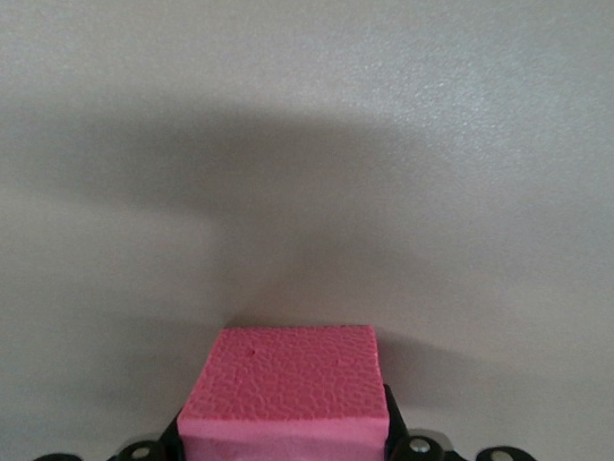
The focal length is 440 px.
Depth estimate for the spot at pixel [126, 407], please. Report lengths in centimeters. Round it. Answer in JSON.
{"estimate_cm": 18}
What's the range from the camera to the spot at pixel [372, 342]? Report lengths in centimeters. Round it. Answer in JSON.
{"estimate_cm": 15}
If I drew a straight line from the spot at pixel [519, 383] to the spot at pixel [177, 240], how long would it be? Report lengths in centimeters. Round it. Answer in JSON.
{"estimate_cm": 14}
